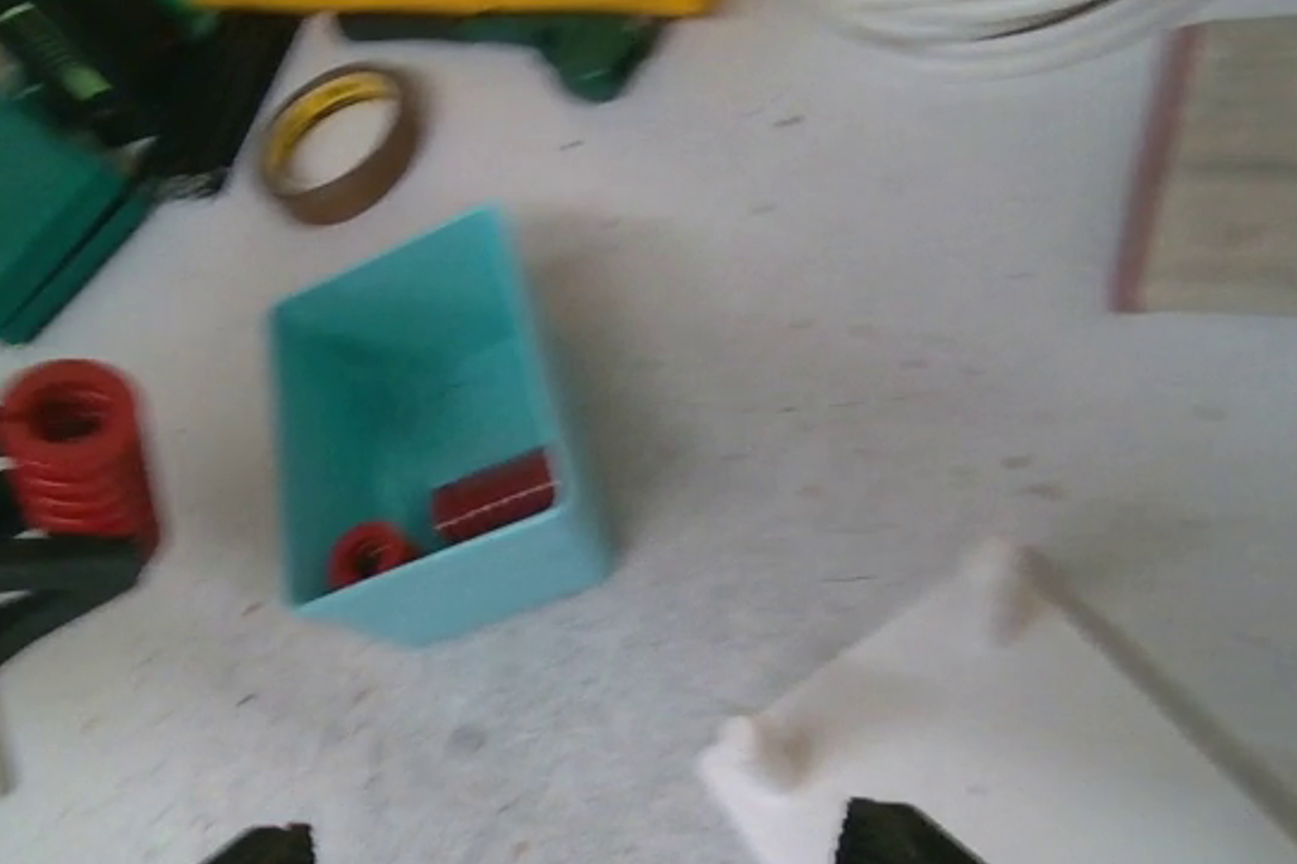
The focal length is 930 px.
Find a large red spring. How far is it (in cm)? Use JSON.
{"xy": [68, 415], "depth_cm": 22.1}
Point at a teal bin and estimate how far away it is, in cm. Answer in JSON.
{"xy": [412, 367], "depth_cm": 42.2}
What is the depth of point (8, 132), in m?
0.564
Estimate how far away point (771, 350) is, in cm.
37.0
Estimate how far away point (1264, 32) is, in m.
0.336
